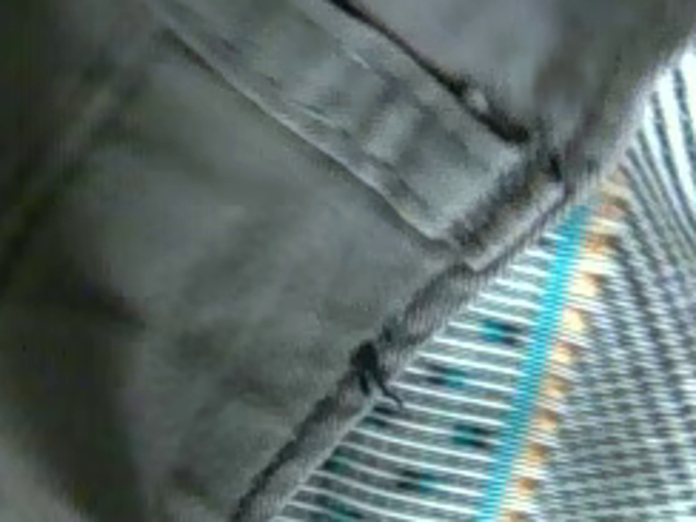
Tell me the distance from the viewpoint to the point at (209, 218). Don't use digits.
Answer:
One hundred thirty millimetres
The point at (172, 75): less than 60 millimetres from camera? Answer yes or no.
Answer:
No
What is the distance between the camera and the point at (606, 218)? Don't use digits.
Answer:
One hundred twenty-six millimetres
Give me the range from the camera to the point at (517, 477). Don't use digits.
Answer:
One hundred thirty-two millimetres
